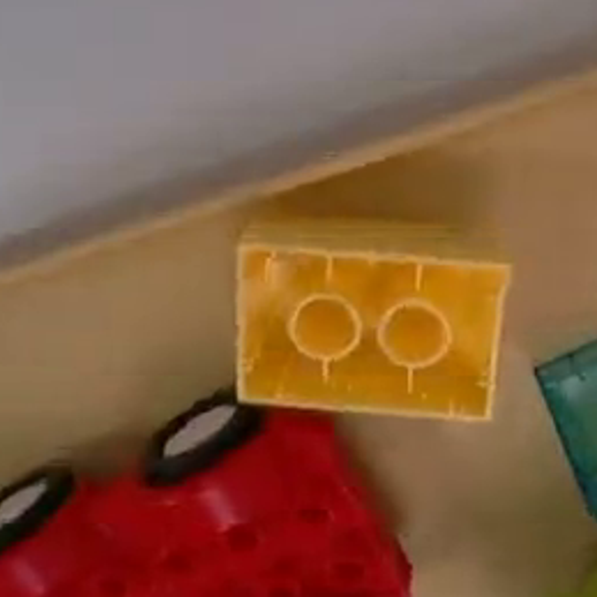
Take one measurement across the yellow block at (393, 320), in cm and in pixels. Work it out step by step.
Real span ≈ 4.9 cm
Edges: (235, 310), (502, 327)
Span in the image = √((502 − 235)² + (327 − 310)²) = 268 px
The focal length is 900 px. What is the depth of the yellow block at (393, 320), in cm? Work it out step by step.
Depth = focal length × real span / span in the image = 900 × 4.9 / 268 = 16.5 cm
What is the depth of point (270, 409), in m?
0.180
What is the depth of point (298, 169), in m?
0.171
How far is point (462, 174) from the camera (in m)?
0.174
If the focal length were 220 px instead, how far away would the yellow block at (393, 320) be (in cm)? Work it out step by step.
Depth = focal length × real span / span in the image = 220 × 4.9 / 268 = 4.0 cm
